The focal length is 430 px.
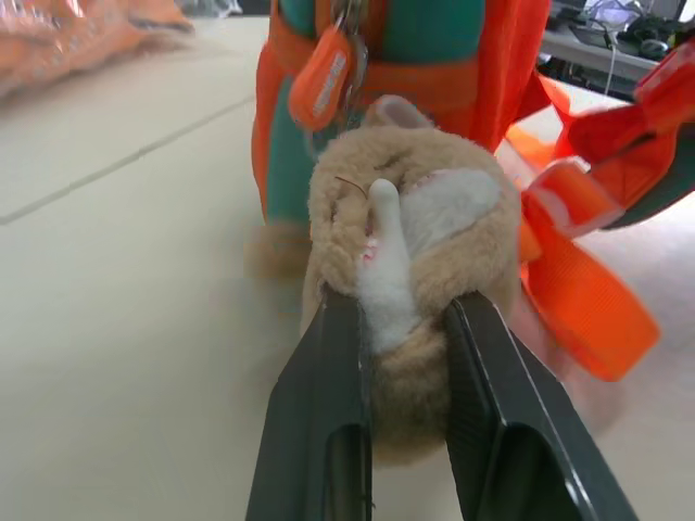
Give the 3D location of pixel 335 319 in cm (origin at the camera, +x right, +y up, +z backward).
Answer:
(-0.2, -1.0, -7.2)

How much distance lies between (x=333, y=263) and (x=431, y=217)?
0.074ft

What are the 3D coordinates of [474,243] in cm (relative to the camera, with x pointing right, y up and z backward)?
(2.5, 0.4, -8.4)

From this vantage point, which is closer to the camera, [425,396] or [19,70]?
[425,396]

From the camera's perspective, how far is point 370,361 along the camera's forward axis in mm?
74

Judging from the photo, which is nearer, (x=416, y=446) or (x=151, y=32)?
(x=416, y=446)

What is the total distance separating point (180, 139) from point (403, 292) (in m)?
0.275

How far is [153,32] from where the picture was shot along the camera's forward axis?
0.376 m

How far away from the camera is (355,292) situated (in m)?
0.081

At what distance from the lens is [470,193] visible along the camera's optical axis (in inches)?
3.55

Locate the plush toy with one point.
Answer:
(404, 250)

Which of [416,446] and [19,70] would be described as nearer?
[416,446]

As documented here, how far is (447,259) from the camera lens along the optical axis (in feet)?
0.269

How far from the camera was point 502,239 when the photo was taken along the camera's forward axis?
0.087 metres

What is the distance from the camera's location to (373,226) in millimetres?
90

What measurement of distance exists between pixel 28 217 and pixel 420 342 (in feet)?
0.748

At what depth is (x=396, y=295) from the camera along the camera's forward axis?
79 millimetres

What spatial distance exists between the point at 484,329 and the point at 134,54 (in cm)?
41.8
